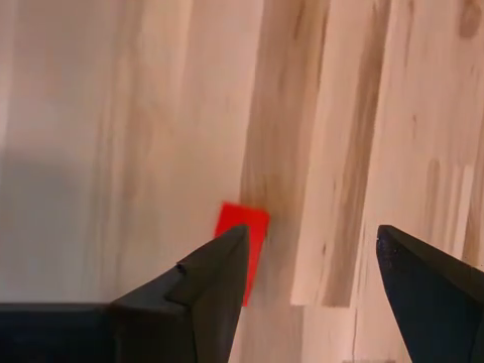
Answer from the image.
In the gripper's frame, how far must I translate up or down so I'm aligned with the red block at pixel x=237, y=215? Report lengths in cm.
3 cm down.
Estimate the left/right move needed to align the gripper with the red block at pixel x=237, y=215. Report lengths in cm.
4 cm to the left.
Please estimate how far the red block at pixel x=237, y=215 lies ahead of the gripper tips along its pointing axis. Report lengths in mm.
84 mm.
